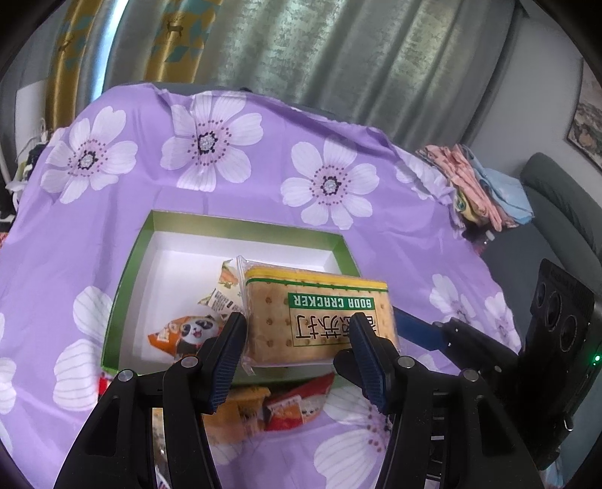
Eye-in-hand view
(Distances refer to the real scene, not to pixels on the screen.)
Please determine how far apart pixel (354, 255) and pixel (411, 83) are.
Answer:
96.7 centimeters
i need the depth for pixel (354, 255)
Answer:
42.9 centimeters
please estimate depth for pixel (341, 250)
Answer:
33.3 centimeters
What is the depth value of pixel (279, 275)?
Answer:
12.7 centimeters
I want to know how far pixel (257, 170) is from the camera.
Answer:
47.9 centimeters
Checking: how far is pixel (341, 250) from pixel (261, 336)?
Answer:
24.5 centimeters
